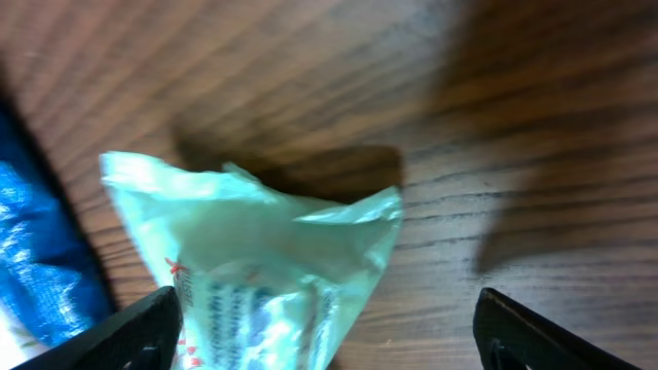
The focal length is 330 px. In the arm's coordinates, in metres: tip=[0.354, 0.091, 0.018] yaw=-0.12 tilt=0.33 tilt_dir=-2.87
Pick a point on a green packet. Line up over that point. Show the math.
Green packet: pixel (270, 257)
Where the gripper would land: (325, 305)
Error right in the picture ≈ -0.017 m
Error up in the picture ≈ 0.013 m
Picture right, in the arm's axes = (cos(yaw), sin(yaw)) = (cos(-0.12), sin(-0.12)) = (0.993, -0.120)
Picture up, in the arm's axes = (-sin(yaw), cos(yaw)) = (0.120, 0.993)
Move = error right × picture right + error up × picture up = -0.017 × (0.993, -0.120) + 0.013 × (0.120, 0.993) = (-0.015, 0.015) m
New position = tip + move = (0.354, 0.091) + (-0.015, 0.015) = (0.339, 0.106) m
Distance to move = √((-0.015)² + 0.015²) = 0.021 m
Lined up before moving (within 0.02 m)? 0.021 ≥ 0.02, so no
